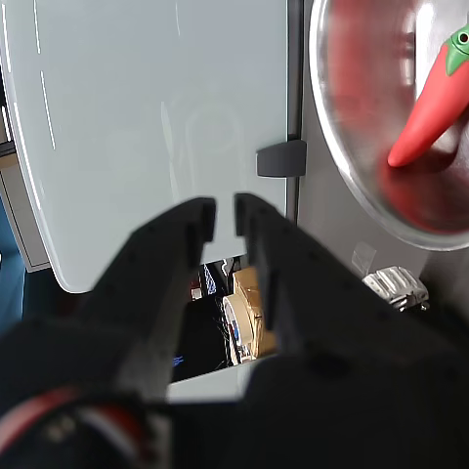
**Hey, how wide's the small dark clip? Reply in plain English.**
Around 4.8 cm, I'd say.

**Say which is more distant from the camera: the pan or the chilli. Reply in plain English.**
The pan lies farther out.

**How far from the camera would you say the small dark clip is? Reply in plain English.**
56.9 cm from the camera.

